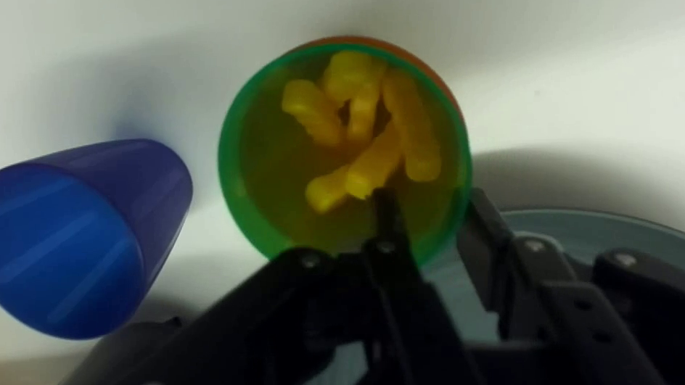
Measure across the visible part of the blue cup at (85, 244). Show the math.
True size ≈ 8.0 cm
Edges: (65, 151), (105, 334)
Apparent size = sqrt((105 - 65)^2 + (334 - 151)^2) = 187 px
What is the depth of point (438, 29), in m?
0.238
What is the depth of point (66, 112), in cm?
28.4
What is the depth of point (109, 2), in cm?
25.9
